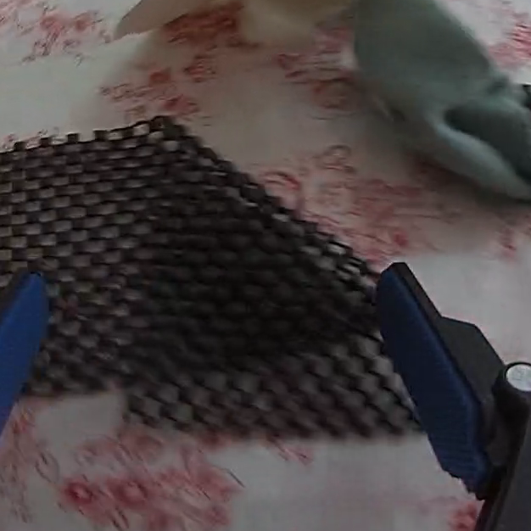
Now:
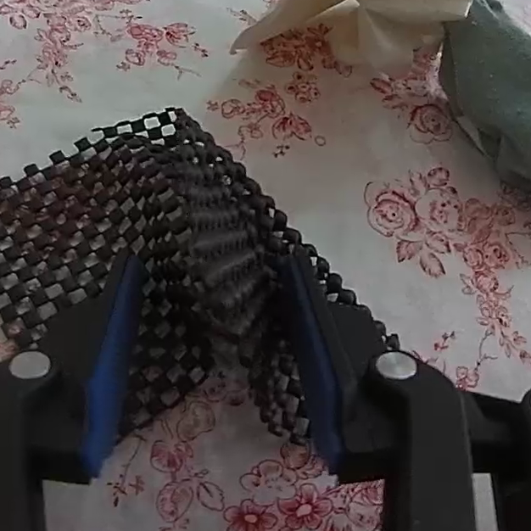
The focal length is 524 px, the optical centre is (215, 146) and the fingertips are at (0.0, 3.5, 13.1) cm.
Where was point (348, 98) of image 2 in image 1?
[246, 76]
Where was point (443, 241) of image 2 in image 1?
[329, 225]
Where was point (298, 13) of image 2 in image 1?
out of view
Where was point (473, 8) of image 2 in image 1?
out of view
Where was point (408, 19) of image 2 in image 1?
out of view
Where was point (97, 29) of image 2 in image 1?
[13, 23]
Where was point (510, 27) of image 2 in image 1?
out of view
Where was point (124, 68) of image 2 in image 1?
[30, 59]
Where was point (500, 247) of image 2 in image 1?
[400, 232]
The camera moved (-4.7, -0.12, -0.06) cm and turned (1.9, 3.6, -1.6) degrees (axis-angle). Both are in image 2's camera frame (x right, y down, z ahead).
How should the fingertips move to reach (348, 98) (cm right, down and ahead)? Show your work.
Same point in image 1: (246, 76)
Lens distortion: small
Without the rotation = (246, 76) rotated by (-1.9, -3.6, 1.6) degrees = (215, 94)
Parallax in x = 215 - 348 = -133 px
Pixels from centre = 215 - 215 = 0 px
Depth = (focal length × move right - pixels from centre × move ahead) / parallax = (524 × (-4.7) - 0 × (-0.06)) / (-133) = (-2462.8 - 0) / (-133) = -2462.8 / (-133) = 18.5 cm
Right of the camera = (x - centre x) × depth / focal length = (348 - 215) × 18.5 / 524 = 4.7 cm
Down from the camera = (y - centre y) × depth / focal length = (98 - 146) × 18.5 / 524 = -1.7 cm
From the fingertips = (right, down, depth) - fingertips = (4.7, -1.7, 18.5) - (0.0, 3.5, 13.1) = (4.7, -5.2, 5.4) cm
Between the fingers? no
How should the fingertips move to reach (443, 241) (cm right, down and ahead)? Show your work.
Same point in image 1: (329, 225)
Lens distortion: too large to triangulate
Depth by eye ≈ 14.7 cm
Right of the camera ≈ 6.9 cm
Down from the camera ≈ 2.9 cm
From the fingertips = (right, down, depth) - fingertips = (6.9, 2.9, 14.7) - (0.0, 3.5, 13.1) = (6.9, -0.6, 1.6) cm
Between the fingers? no
